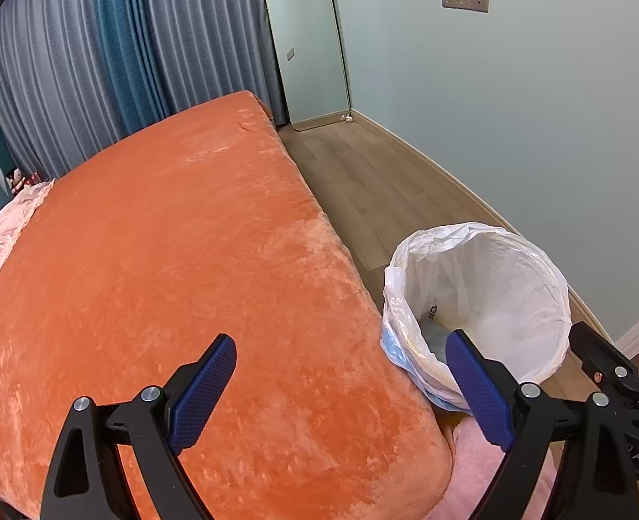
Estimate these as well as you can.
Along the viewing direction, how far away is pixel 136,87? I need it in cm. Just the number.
135.4
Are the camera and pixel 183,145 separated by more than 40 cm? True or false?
true
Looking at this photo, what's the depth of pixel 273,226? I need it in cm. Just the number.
47.4
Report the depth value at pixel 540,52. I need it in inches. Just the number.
18.9
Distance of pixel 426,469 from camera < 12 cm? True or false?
false
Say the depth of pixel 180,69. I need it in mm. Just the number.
1423
